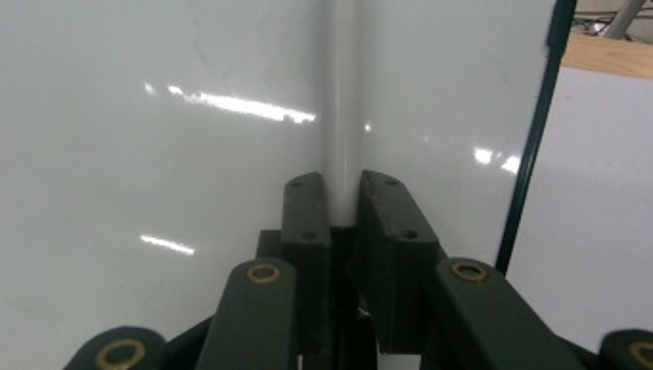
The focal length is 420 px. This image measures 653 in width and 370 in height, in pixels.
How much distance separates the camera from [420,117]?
0.111 metres

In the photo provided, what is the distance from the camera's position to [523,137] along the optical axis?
106 mm

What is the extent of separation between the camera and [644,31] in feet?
5.184

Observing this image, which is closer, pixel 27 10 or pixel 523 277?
pixel 27 10

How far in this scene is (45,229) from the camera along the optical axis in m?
0.122

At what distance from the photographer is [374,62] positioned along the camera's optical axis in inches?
3.71

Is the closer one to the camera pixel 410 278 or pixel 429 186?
pixel 410 278

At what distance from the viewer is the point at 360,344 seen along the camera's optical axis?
0.091 meters

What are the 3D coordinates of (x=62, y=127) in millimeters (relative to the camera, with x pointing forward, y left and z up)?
(123, 82, 18)

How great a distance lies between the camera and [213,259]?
0.115m

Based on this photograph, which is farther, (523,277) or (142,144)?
(523,277)

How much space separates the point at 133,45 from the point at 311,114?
0.065 m

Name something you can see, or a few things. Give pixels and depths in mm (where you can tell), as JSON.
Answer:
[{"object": "glossy whiteboard", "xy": [90, 146], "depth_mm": 121}, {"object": "marker", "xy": [339, 98]}]

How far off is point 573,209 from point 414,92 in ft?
0.540

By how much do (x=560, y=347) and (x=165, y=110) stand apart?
10.9cm

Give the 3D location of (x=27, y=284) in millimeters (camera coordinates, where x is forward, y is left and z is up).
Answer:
(122, 92, -31)

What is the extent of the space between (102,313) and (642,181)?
0.281 m

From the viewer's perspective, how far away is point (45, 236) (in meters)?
0.122
